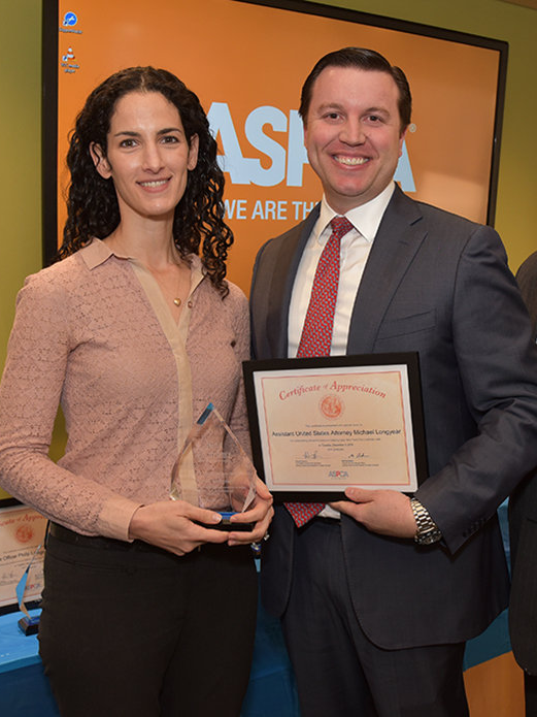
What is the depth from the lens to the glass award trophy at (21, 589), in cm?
213.7
